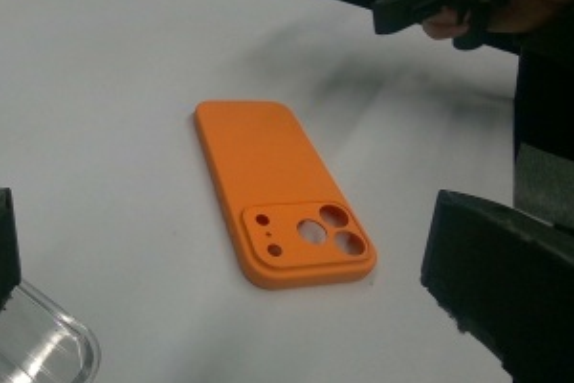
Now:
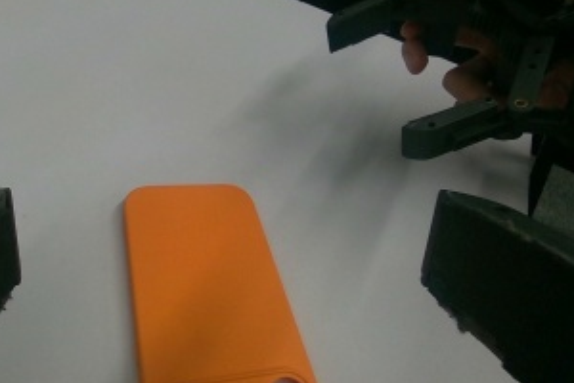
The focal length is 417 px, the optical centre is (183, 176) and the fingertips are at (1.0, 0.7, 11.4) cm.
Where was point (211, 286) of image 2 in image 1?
[268, 157]
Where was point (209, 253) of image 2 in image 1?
[264, 141]
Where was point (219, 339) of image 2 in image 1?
[278, 184]
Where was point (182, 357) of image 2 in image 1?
[253, 191]
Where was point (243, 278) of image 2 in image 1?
[291, 154]
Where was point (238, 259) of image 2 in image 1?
[285, 144]
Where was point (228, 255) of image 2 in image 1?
[278, 142]
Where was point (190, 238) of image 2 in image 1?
[248, 131]
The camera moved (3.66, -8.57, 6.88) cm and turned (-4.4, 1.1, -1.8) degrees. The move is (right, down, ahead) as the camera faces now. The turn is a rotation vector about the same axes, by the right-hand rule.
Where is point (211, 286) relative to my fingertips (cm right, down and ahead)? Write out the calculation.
Same point in image 1: (268, 157)
Lens distortion: small
Corrected for the turn = (268, 157) rotated by (4.4, -1.1, 1.8) degrees = (261, 127)
Disparity in y = 127 - 286 = -159 px
Pixels from centre = 127 - 176 = -49 px
Depth = (focal length · move down - pixels from centre · move ahead) / disparity = (417 · (-8.57) - (-49) · 6.88) / (-159) = (-3573.69 - (-337.12)) / (-159) = -3236.57 / (-159) = 20.4 cm
Right of the camera = (x - centre x) · depth / focal length = (211 - 183) · 20.4 / 417 = 1.4 cm
Down from the camera = (y - centre y) · depth / focal length = (286 - 176) · 20.4 / 417 = 5.4 cm
From the fingertips = (right, down, depth) - fingertips = (1.4, 5.4, 20.4) - (1.0, 0.7, 11.4) = (0.4, 4.7, 9.0) cm
If I closed now, would that point be between the fingertips? no
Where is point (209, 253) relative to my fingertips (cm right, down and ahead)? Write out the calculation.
Same point in image 1: (264, 141)
Lens distortion: small
Corrected for the turn = (264, 141) rotated by (4.4, -1.1, 1.8) degrees = (258, 111)
Disparity in y = 111 - 253 = -142 px
Pixels from centre = 111 - 176 = -65 px
Depth = (focal length · move down - pixels from centre · move ahead) / disparity = (417 · (-8.57) - (-65) · 6.88) / (-142) = (-3573.69 - (-447.2)) / (-142) = -3126.49 / (-142) = 22.0 cm
Right of the camera = (x - centre x) · depth / focal length = (209 - 183) · 22.0 / 417 = 1.4 cm
Down from the camera = (y - centre y) · depth / focal length = (253 - 176) · 22.0 / 417 = 4.1 cm
From the fingertips = (right, down, depth) - fingertips = (1.4, 4.1, 22.0) - (1.0, 0.7, 11.4) = (0.4, 3.4, 10.6) cm
If I closed now, would that point be between the fingertips? no
